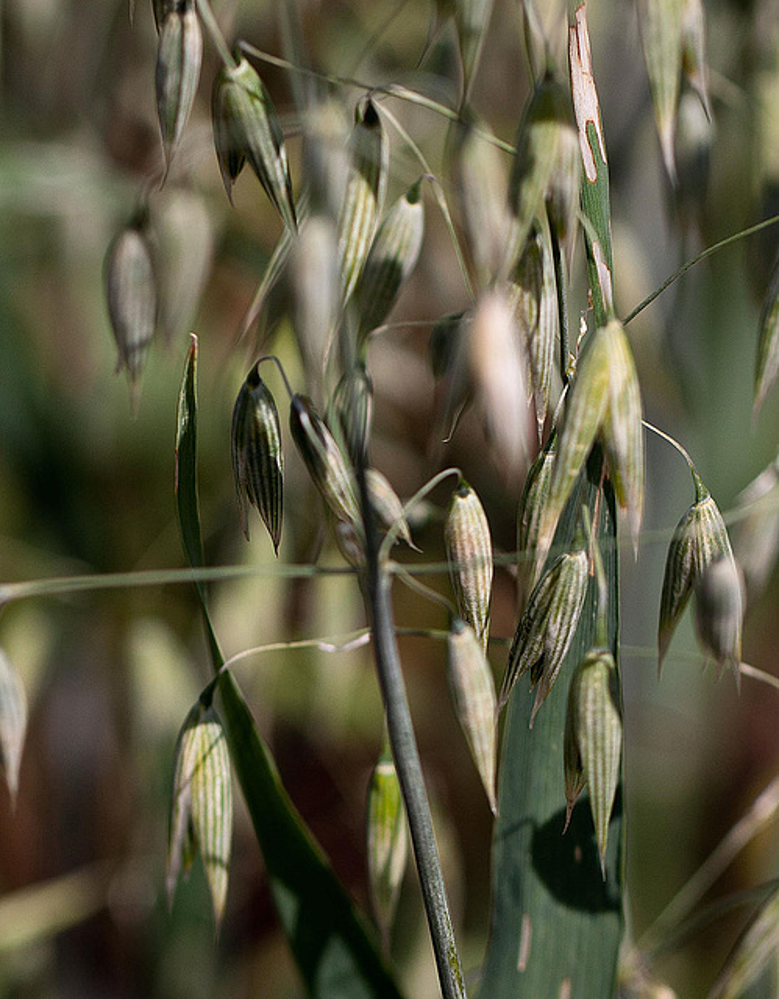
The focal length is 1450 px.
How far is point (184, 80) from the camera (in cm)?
15.9
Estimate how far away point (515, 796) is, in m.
0.17
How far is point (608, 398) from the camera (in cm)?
14.2
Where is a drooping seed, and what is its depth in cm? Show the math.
Pixel: (202, 806)
Edges: (202, 704), (217, 926)
Apparent size = sqrt((217 - 202)^2 + (926 - 704)^2) = 223 px
Real size ≈ 2.6 cm
Depth = focal length * real size / apparent size = 1450 * 2.6 / 223 = 16.9 cm
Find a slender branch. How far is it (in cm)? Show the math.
Pixel: (408, 757)
Edges: (361, 462), (455, 996)
Apparent size = sqrt((455 - 361)^2 + (996 - 462)^2) = 542 px
Real size ≈ 5.4 cm
Depth = focal length * real size / apparent size = 1450 * 5.4 / 542 = 14.4 cm
